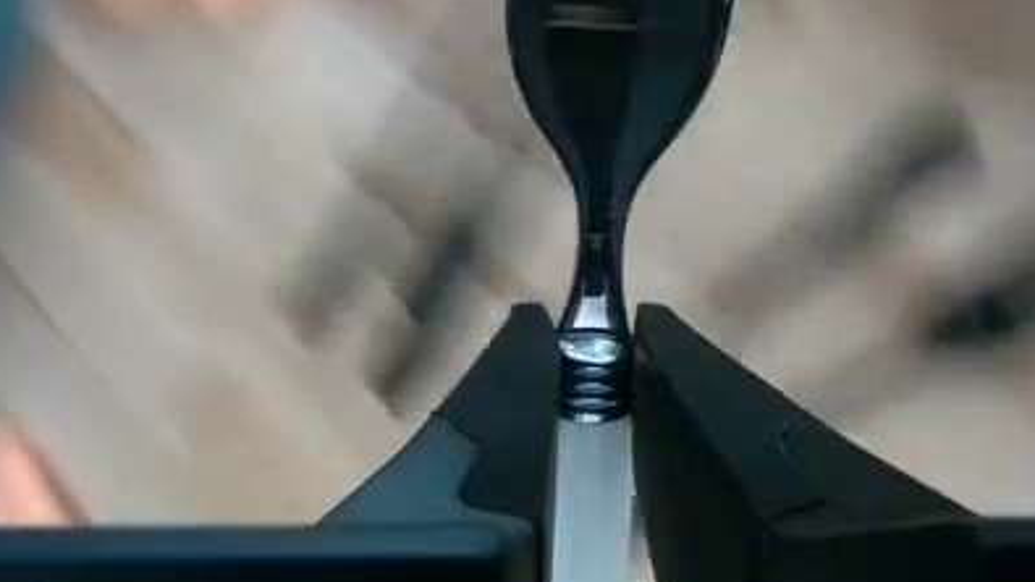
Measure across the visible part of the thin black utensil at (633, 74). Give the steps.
Physical size ≈ 2.1 cm
Edges: (511, 56), (705, 85)
Size in the image = √((705 − 511)² + (85 − 56)²) = 196 px
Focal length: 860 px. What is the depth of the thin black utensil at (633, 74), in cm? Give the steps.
Depth = focal length × physical size / size in the image = 860 × 2.1 / 196 = 9.2 cm
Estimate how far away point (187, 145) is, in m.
0.345
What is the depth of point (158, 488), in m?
0.327
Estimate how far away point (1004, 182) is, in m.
0.227
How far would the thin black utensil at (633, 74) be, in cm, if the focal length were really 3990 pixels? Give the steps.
Depth = focal length × physical size / size in the image = 3990 × 2.1 / 196 = 42.8 cm
